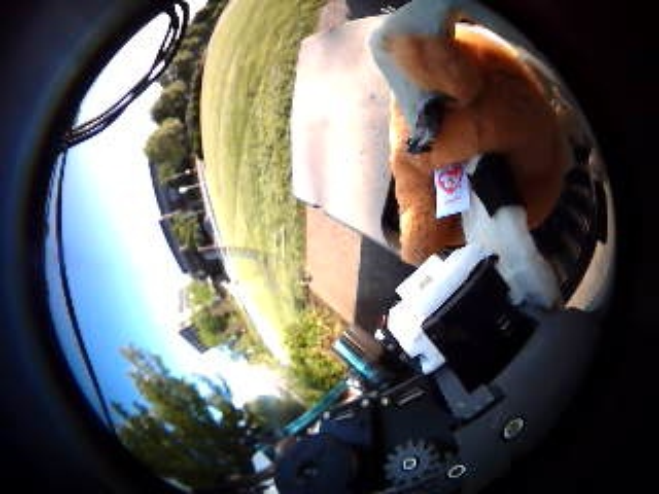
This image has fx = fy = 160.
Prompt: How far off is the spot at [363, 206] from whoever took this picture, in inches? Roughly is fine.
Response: 15 in, roughly.

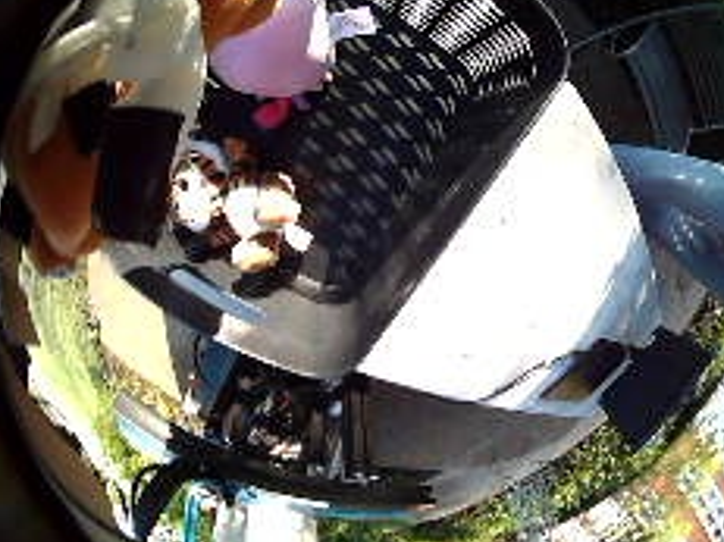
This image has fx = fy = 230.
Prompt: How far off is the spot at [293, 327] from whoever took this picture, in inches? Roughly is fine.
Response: 10 in, roughly.

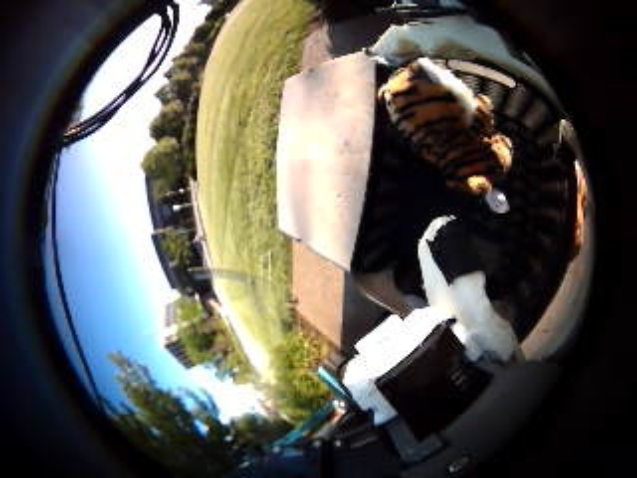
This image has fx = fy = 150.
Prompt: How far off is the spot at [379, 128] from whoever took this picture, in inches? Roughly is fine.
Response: 6 in, roughly.

